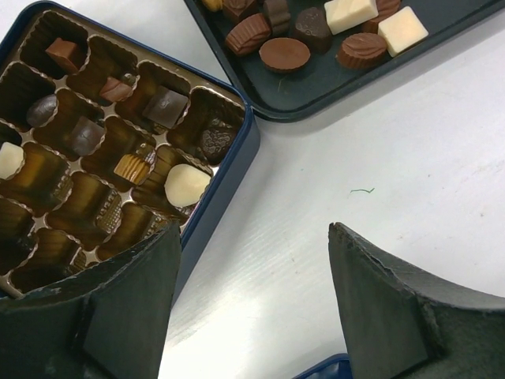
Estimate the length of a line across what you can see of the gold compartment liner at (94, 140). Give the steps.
Actual size ~ 17.9 cm
Endpoints: (4, 290), (148, 51)
Apparent size = sqrt((148 - 4)**2 + (290 - 51)**2) = 279 px
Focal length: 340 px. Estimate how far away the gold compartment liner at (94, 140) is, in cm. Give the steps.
Depth = focal length * actual size / apparent size = 340 * 17.9 / 279 = 21.8 cm
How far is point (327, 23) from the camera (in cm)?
25.7
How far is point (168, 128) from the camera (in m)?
0.240
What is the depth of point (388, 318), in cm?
8.1
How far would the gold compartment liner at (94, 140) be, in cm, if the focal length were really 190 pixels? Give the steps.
Depth = focal length * actual size / apparent size = 190 * 17.9 / 279 = 12.2 cm
